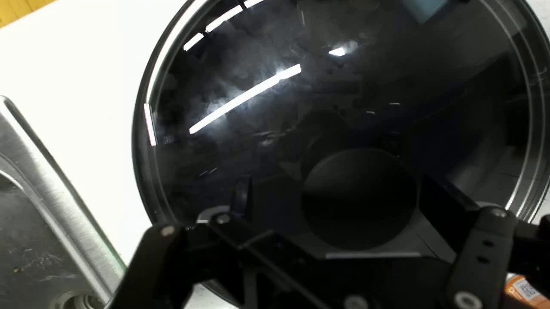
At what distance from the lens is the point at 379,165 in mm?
151

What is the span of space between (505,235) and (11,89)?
34.8cm

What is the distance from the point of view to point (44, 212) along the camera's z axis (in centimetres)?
30.2

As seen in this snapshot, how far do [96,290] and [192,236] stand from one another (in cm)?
29.4

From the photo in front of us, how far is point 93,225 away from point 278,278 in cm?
28.9

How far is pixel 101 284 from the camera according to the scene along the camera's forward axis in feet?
1.068

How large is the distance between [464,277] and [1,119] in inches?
13.73

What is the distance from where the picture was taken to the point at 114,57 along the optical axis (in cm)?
25.4

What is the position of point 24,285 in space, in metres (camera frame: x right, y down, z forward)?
(-0.392, 0.208, 0.485)

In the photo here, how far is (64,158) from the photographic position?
28.3cm

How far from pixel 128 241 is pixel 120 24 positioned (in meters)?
0.200

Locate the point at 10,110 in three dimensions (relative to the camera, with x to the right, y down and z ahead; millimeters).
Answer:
(-228, -35, 268)

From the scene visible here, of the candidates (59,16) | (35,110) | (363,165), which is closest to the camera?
(363,165)

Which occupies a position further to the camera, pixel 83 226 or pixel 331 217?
pixel 83 226

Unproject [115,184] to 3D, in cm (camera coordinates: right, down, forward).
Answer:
(-15.0, 3.1, 29.0)

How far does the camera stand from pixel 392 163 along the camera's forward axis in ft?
0.495

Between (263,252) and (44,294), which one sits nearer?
(263,252)

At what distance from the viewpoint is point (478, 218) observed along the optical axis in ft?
0.352

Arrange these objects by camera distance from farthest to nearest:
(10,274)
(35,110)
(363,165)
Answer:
(10,274) → (35,110) → (363,165)

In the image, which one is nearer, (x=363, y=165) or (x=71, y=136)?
(x=363, y=165)

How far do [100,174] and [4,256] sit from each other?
13.21 inches

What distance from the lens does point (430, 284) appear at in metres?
0.081

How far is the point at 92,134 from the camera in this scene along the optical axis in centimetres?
27.5
